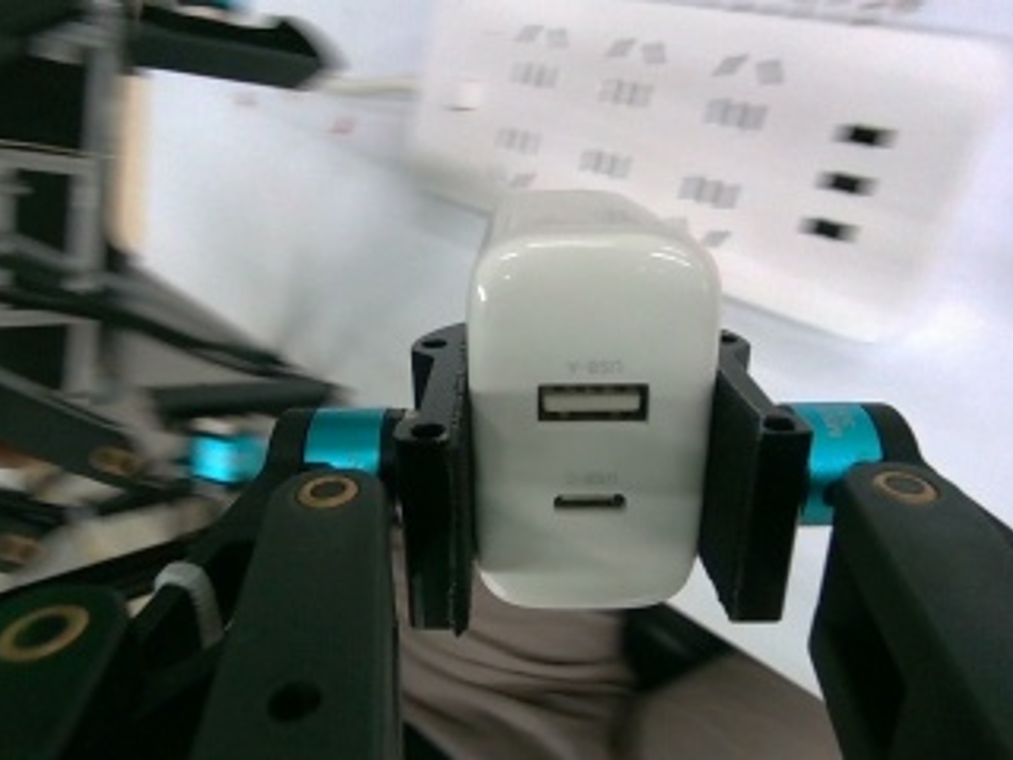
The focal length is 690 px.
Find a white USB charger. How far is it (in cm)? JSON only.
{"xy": [596, 286], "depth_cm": 8.7}
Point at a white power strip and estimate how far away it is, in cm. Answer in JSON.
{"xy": [783, 131], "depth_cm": 21.4}
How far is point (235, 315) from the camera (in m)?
0.457
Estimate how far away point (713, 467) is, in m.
0.094
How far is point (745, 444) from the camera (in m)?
0.085
